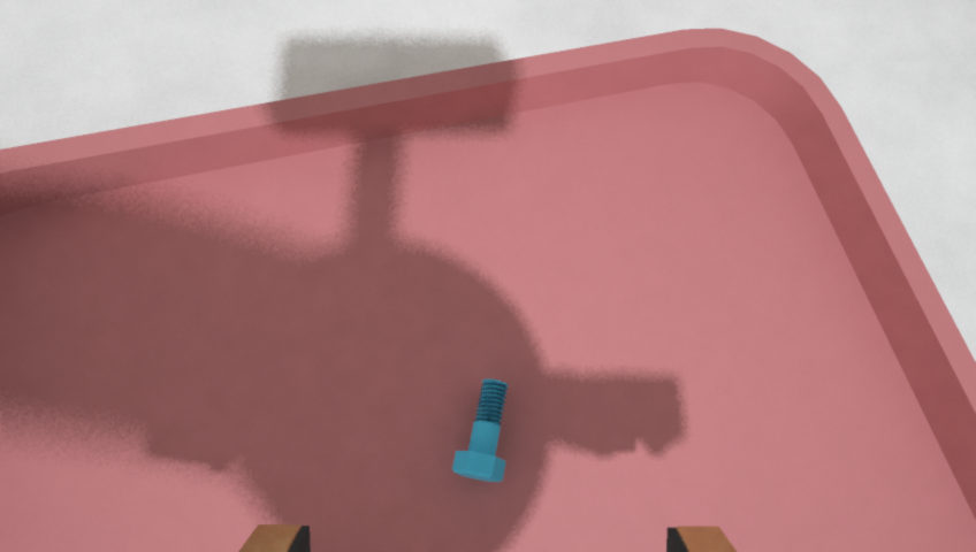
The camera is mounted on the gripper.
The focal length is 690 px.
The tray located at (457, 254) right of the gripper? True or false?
False

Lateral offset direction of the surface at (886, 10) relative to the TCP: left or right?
Right

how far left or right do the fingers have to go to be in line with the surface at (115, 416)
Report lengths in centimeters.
Left by 10.6 centimeters

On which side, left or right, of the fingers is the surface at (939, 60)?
Right

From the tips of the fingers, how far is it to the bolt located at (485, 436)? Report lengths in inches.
1.9 inches

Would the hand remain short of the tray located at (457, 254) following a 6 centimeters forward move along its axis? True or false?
True

